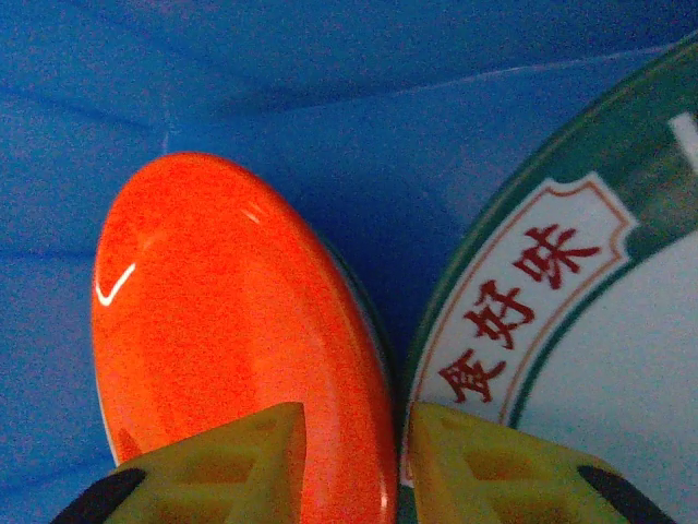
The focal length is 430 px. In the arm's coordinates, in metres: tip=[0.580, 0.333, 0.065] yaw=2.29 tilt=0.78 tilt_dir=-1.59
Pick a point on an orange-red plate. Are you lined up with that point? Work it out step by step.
Orange-red plate: at (218, 328)
Where the gripper would land if it went straight down: (357, 424)
Offset right in the image ≈ -0.075 m
Offset up in the image ≈ 0.015 m
Image right, in the arm's axes = (cos(yaw), sin(yaw)) = (cos(2.29), sin(2.29)) = (-0.659, 0.752)
Image up, in the arm's axes = (-sin(yaw), cos(yaw)) = (-0.752, -0.659)
Move = offset right × image right + offset up × image up = -0.075 × (-0.659, 0.752) + 0.015 × (-0.752, -0.659) = (0.038, -0.066) m
New position = tip + move = (0.580, 0.333) + (0.038, -0.066) = (0.618, 0.267) m
Distance to move = √(0.038² + (-0.066)²) = 0.076 m
Lined up (within 0.02 m)? 0.076 ≥ 0.02, so no
